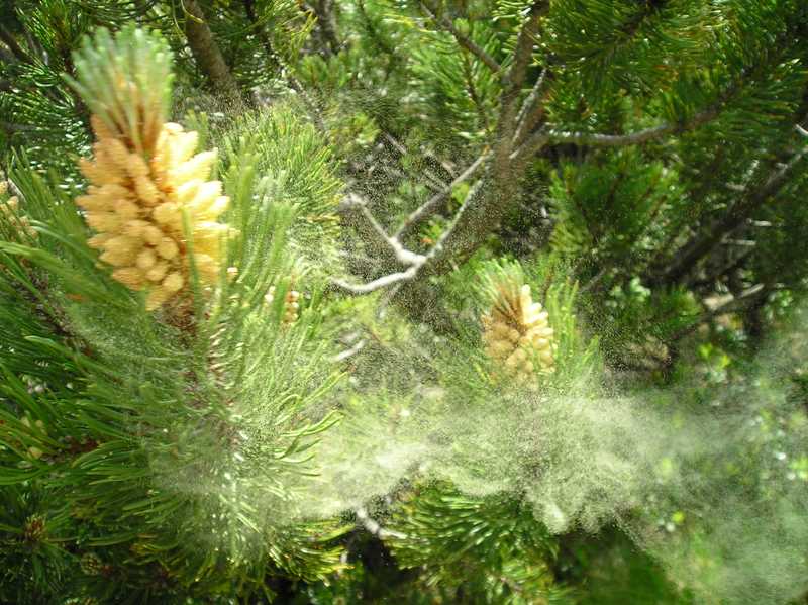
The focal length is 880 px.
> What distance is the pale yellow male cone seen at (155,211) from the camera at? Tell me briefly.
Approximately 27.2cm.
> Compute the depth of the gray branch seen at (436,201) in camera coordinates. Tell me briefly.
56.8cm or so.
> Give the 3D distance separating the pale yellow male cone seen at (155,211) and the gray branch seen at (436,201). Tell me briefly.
Straight line: 31.4cm.
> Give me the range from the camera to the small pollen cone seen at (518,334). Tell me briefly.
Maybe 38.5cm.
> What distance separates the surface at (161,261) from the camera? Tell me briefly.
Depth: 28.0cm.
